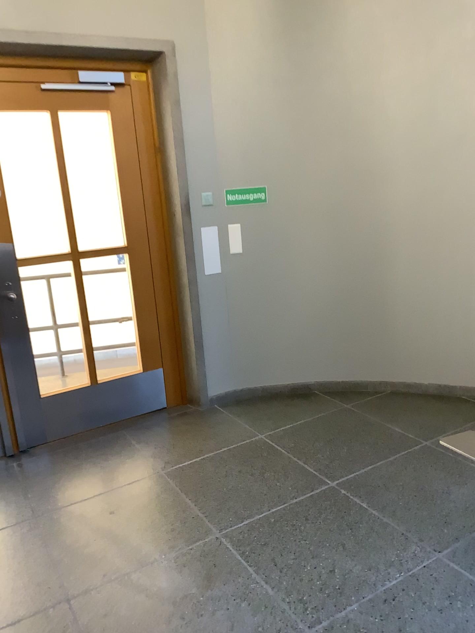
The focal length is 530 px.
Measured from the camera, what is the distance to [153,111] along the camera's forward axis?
11.1 feet

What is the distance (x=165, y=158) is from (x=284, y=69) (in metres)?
1.00

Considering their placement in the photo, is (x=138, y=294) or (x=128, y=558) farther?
(x=138, y=294)

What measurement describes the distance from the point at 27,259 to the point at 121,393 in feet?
3.63

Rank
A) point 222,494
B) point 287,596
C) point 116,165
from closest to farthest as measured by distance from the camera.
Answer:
point 287,596 < point 222,494 < point 116,165

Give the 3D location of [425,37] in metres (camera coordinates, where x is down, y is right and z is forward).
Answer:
(-1.72, 1.20, 3.33)

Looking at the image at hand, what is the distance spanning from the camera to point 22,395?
331 cm

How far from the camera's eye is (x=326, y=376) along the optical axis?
401 centimetres

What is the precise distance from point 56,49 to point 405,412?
3126mm

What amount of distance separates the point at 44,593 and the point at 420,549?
1579 millimetres

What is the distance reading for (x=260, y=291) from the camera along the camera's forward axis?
385 centimetres

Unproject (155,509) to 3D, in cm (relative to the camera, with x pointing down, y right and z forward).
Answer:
(101, -41, 266)

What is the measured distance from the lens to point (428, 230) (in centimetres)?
358

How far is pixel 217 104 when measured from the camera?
3537 millimetres

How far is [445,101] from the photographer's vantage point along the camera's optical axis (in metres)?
3.36

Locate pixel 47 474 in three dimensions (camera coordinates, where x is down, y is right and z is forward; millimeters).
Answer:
(962, -1102, 3064)

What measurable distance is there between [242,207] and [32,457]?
215cm

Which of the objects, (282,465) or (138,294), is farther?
(138,294)

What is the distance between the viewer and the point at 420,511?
249 cm

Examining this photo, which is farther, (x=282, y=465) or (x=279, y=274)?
(x=279, y=274)

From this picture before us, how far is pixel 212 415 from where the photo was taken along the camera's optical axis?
148 inches

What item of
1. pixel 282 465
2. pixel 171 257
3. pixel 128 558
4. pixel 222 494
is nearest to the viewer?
pixel 128 558

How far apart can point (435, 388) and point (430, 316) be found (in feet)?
1.79
